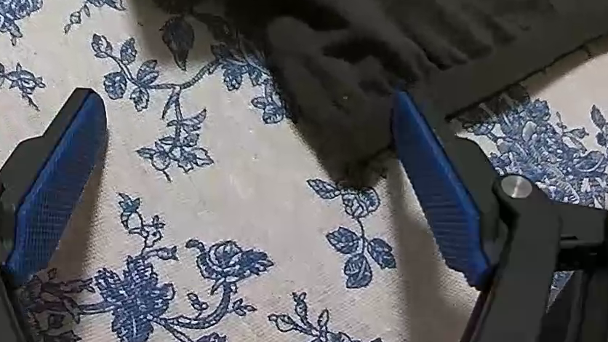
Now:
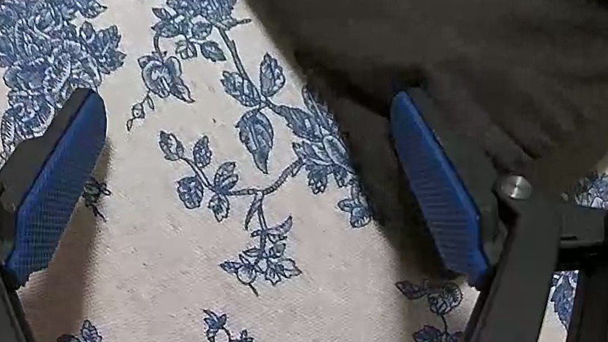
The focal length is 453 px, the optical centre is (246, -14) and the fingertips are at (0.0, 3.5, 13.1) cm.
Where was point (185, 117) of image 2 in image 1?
[116, 22]
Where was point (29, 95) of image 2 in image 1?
out of view
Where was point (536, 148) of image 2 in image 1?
[446, 58]
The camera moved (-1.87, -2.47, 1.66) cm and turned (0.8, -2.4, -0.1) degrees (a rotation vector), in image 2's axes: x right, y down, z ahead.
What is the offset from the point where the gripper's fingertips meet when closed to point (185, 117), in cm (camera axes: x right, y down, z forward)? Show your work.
In image 1: (116, 22)
Lens distortion: small
With the camera's turn undone = (116, 22) rotated by (-0.8, 2.4, 0.1) degrees = (136, 28)
Disparity in y = 28 - 117 = -89 px
Pixels from centre = 28 - (-14) = 42 px
Depth = (focal length * move down - pixels from centre * move ahead) / disparity = (453 * (-2.47) - 42 * 1.66) / (-89) = (-1118.91 - 69.72) / (-89) = -1188.63 / (-89) = 13.4 cm
Right of the camera ~ -1.9 cm
Down from the camera ~ 4.0 cm
From the fingertips = (right, down, depth) - fingertips = (-1.9, 4.0, 13.4) - (0.0, 3.5, 13.1) = (-1.9, 0.5, 0.3) cm
Between the fingers? yes
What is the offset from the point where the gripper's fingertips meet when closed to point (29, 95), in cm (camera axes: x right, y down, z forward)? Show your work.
In image 1: out of view, so can't triangulate
Depth by eye ~ 12.8 cm
Right of the camera ~ -6.8 cm
Down from the camera ~ 3.4 cm
From the fingertips = (right, down, depth) - fingertips = (-6.8, 3.4, 12.8) - (0.0, 3.5, 13.1) = (-6.8, -0.1, -0.3) cm
Between the fingers? no
